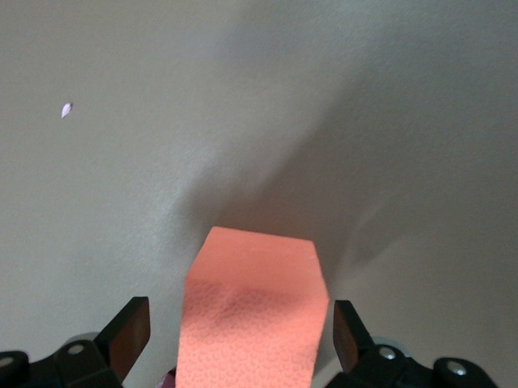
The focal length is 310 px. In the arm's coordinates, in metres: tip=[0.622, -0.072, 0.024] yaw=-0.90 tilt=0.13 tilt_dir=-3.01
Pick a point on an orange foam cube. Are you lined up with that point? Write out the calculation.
Orange foam cube: pixel (253, 316)
Where the gripper would land: (242, 315)
Gap right in the picture ≈ 0.009 m
Gap up in the picture ≈ 0.020 m
Picture right, in the arm's axes = (cos(yaw), sin(yaw)) = (cos(-0.90), sin(-0.90)) = (0.622, -0.783)
Picture up, in the arm's axes = (-sin(yaw), cos(yaw)) = (0.783, 0.622)
Move = gap right * picture right + gap up * picture up = 0.009 * (0.622, -0.783) + 0.020 * (0.783, 0.622) = (0.021, 0.005) m
Target = tip + move = (0.622, -0.072) + (0.021, 0.005) = (0.643, -0.067) m
Length of the move = sqrt(0.021^2 + 0.005^2) = 0.022 m
Lined up (within 0.02 m)? 0.022 >= 0.02, so no
